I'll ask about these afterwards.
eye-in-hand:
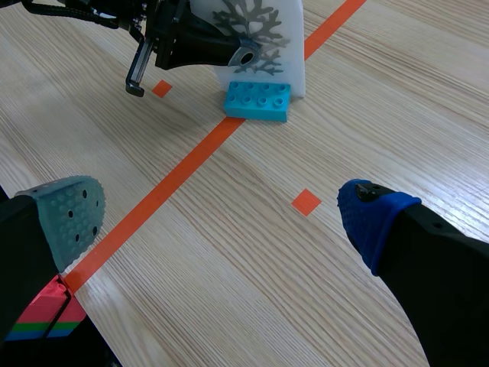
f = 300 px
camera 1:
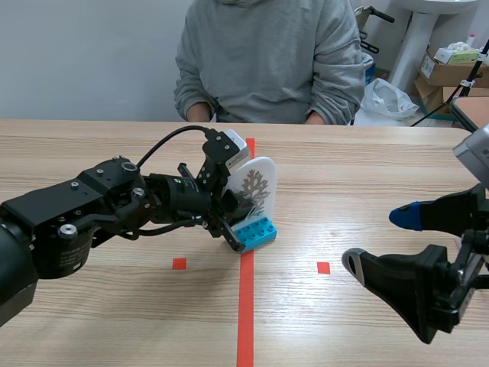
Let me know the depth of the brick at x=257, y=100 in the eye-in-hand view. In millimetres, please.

306

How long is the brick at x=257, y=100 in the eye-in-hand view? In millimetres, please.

66

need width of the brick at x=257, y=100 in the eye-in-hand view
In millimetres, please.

38

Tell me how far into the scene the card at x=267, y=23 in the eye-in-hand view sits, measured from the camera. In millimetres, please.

241

